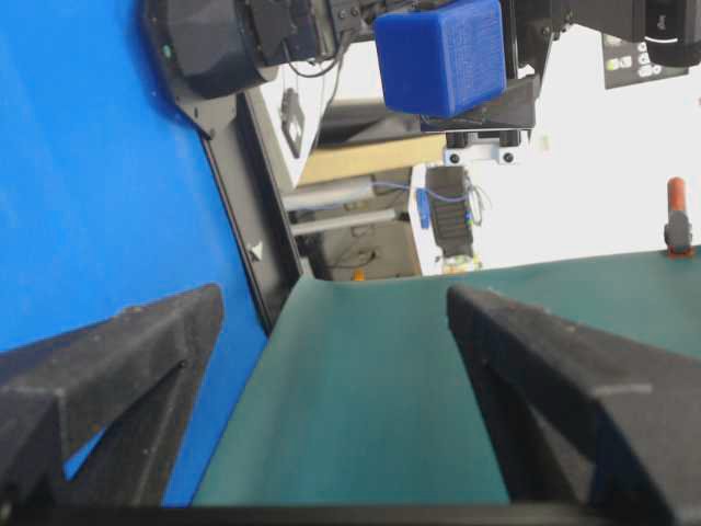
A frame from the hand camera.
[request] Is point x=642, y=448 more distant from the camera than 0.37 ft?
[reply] no
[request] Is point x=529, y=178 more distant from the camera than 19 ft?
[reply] no
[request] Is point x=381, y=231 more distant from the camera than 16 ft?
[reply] no
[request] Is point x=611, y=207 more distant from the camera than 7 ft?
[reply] yes
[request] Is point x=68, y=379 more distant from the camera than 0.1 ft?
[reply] yes
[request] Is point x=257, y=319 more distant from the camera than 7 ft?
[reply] no
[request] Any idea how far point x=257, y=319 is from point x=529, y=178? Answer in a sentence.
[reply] A straight line from point x=257, y=319 to point x=529, y=178 would be 8.4 ft long.
